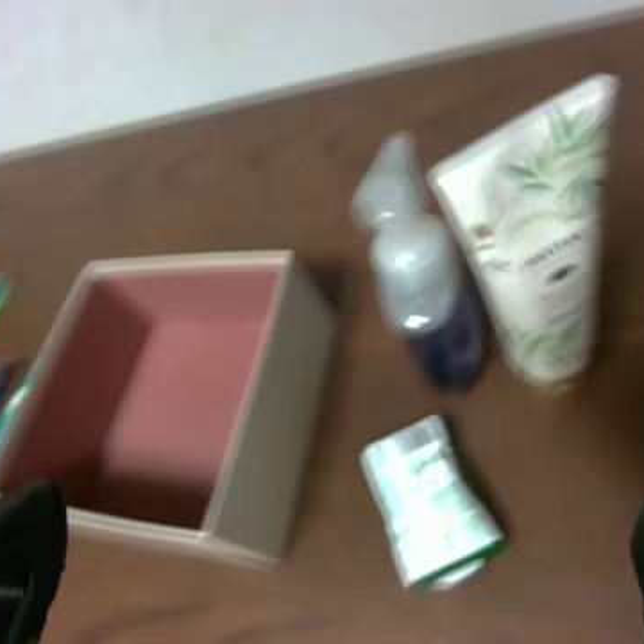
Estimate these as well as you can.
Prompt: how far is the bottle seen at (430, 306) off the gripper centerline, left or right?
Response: Right 0.044 m.

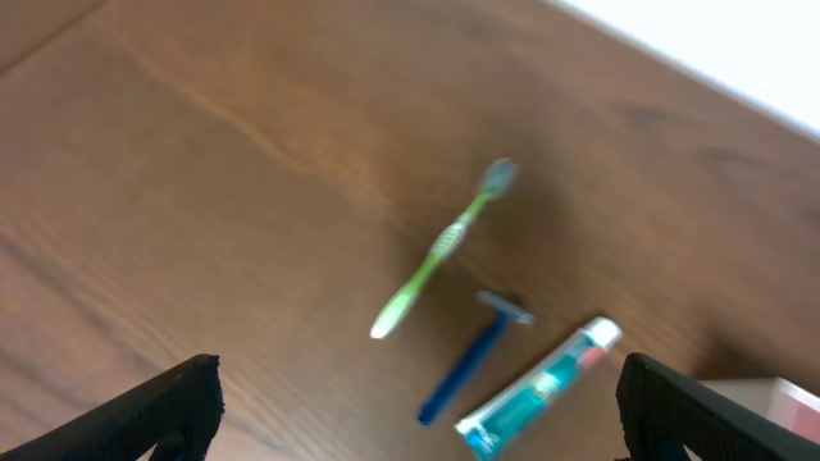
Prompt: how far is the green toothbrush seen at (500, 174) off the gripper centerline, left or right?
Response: Right 0.082 m.

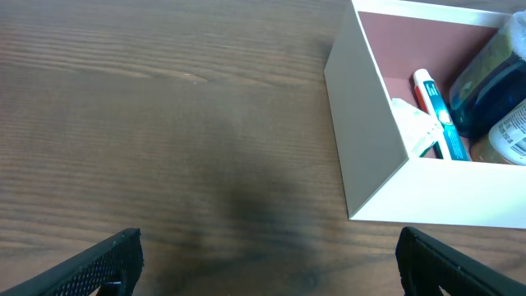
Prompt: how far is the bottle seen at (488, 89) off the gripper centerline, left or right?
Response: Right 0.206 m.

